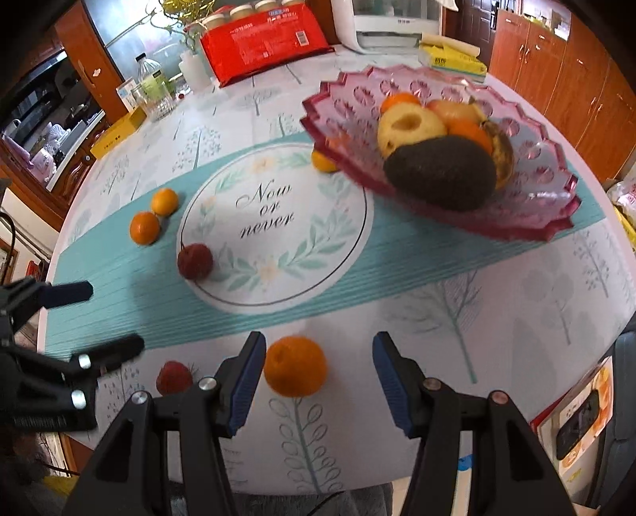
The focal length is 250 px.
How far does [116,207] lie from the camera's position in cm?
28.7

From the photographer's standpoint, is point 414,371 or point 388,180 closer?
point 414,371

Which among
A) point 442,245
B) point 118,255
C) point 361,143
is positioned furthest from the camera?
point 118,255

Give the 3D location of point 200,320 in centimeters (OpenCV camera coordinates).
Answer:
(-10.1, 4.1, 18.8)

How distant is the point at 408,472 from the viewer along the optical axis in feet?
0.39

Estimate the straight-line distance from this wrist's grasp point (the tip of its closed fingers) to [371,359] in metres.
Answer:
0.05

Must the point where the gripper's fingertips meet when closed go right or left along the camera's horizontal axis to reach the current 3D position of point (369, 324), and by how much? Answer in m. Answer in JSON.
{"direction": "right", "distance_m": 0.035}

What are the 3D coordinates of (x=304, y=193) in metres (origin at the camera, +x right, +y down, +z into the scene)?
(-0.014, -0.078, 0.226)

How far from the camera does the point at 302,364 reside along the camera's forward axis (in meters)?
0.13

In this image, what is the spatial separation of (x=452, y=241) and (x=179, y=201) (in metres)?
0.30

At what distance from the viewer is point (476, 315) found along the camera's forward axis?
0.16m

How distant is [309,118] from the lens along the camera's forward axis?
0.17 m

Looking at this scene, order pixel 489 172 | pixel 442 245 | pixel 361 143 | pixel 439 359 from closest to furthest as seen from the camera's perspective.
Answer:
pixel 489 172 → pixel 439 359 → pixel 442 245 → pixel 361 143

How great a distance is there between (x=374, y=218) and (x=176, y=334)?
0.20 metres

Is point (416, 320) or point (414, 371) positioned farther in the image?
point (416, 320)

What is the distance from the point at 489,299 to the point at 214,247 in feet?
0.81

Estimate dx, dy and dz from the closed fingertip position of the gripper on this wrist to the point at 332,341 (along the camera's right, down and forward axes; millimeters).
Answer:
(9, 12, 38)

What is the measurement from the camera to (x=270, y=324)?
0.18 metres

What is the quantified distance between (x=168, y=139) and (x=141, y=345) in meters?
0.41

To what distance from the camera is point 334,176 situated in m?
0.23

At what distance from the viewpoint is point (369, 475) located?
4.84 inches

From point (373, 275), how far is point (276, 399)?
0.12 m

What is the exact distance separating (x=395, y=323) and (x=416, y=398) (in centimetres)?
9.8

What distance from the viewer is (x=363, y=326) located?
169mm

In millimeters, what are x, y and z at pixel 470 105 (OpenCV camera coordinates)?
(161, -179, 174)

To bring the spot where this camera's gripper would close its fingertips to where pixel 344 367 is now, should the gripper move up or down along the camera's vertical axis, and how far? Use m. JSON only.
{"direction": "down", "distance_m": 0.029}

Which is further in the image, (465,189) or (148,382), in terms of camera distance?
(148,382)
